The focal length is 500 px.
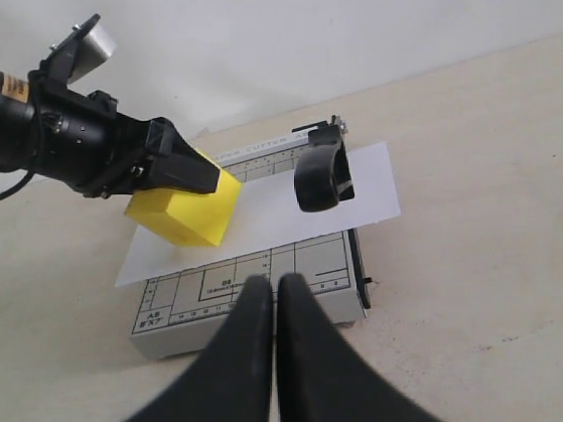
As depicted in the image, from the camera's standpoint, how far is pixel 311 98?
0.646m

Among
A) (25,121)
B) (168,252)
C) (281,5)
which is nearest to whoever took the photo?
(25,121)

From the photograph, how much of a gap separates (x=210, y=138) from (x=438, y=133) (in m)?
0.307

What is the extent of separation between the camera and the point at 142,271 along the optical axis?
17.17 inches

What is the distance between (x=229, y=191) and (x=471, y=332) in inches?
8.29

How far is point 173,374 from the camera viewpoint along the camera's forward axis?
1.286ft

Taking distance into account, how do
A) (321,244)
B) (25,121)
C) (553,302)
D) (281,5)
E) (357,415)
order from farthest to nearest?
(281,5)
(321,244)
(553,302)
(25,121)
(357,415)

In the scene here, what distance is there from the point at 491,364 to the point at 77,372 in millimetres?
323

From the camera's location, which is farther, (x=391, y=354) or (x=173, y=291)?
(x=173, y=291)

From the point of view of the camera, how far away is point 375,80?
627 mm

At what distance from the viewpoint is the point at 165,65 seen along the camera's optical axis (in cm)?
62.1

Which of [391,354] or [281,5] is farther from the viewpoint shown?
[281,5]

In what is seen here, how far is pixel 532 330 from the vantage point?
1.064 ft

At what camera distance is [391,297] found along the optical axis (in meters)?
0.378

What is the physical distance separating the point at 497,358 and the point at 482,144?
22.8cm

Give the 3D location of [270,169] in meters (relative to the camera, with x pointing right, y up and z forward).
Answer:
(-0.011, 0.042, 0.499)

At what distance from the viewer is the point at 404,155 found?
50.3cm

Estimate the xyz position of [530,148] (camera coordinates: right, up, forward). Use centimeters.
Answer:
(22.3, 5.6, 44.9)

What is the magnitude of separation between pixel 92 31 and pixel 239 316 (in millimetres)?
290

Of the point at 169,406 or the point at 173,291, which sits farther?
the point at 173,291

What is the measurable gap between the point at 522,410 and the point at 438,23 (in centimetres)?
44.1

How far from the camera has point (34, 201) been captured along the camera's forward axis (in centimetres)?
70.1

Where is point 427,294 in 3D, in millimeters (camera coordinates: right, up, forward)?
(106, -61, 370)
